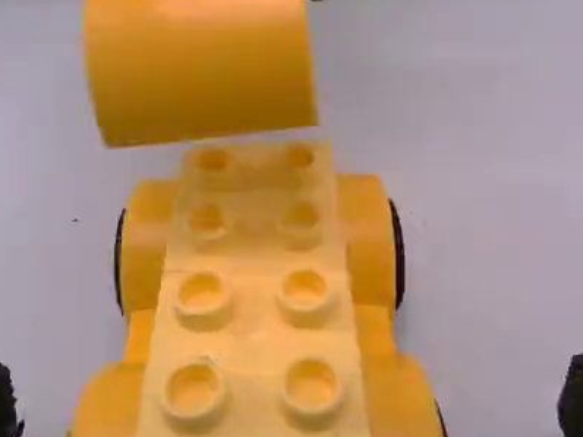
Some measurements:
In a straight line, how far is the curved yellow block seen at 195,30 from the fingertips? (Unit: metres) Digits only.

0.059

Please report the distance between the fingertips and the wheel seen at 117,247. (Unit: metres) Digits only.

0.052

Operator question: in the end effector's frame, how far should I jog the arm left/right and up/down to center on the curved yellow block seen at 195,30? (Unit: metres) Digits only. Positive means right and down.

[-0.013, -0.057]

